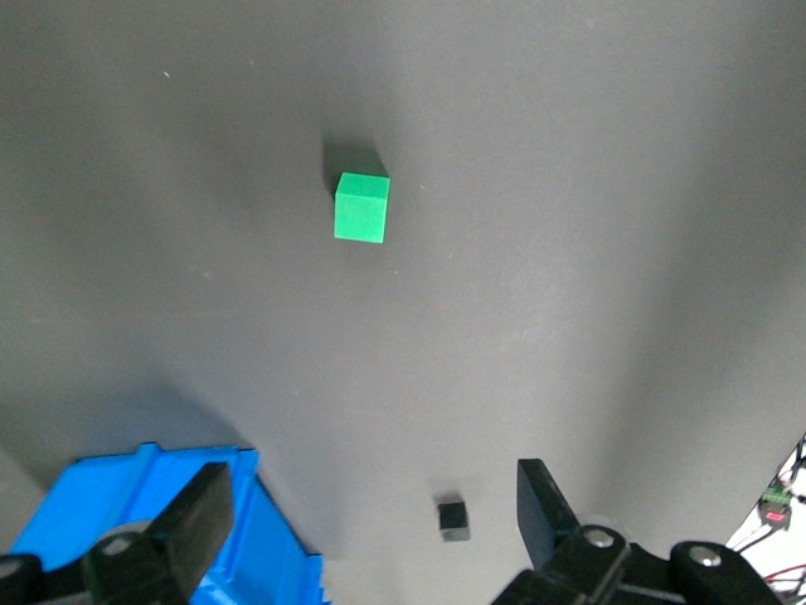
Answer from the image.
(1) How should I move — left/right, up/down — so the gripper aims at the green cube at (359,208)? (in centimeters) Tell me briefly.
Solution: Roughly 2.3 cm left and 11.5 cm up.
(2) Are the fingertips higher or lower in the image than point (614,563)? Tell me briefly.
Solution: In the image, the fingertips appear higher than point (614,563).
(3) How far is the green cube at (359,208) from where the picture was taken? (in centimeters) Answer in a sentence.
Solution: It's 33.6 cm away.
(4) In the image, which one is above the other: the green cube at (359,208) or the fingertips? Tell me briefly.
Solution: The green cube at (359,208) appears above the fingertips in the image.
